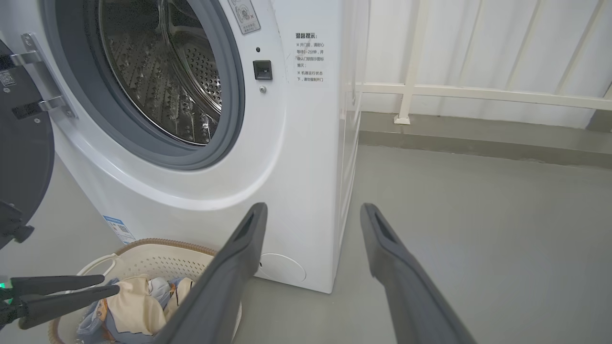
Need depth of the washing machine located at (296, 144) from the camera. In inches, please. I'd say 11.4 inches.
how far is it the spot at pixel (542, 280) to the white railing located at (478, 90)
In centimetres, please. Close to 69.9 centimetres.
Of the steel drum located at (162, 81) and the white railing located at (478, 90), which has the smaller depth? The steel drum is nearer the lens.
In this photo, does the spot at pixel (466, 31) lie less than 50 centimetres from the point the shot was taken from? No.
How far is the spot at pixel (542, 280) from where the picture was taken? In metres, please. 0.487 metres, roughly.
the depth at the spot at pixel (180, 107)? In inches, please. That's 22.7 inches.
